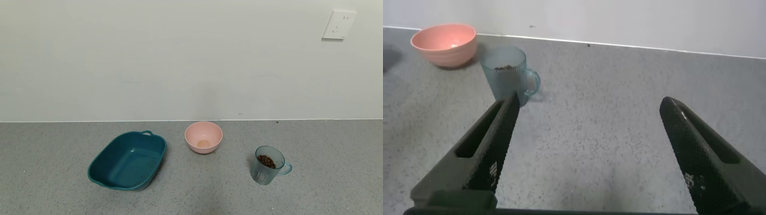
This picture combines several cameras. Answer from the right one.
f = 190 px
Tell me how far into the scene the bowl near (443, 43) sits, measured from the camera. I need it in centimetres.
54.0 centimetres
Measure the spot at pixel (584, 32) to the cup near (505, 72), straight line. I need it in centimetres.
37.5 centimetres
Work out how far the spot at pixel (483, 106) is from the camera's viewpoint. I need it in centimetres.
42.8 centimetres
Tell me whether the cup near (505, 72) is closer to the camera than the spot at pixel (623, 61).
Yep
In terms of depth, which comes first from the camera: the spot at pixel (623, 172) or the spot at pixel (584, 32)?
The spot at pixel (623, 172)
